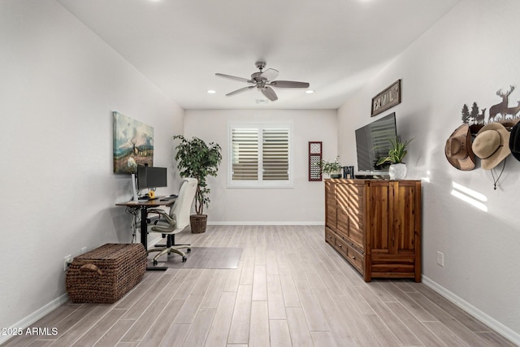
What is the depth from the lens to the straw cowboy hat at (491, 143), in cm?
199.4
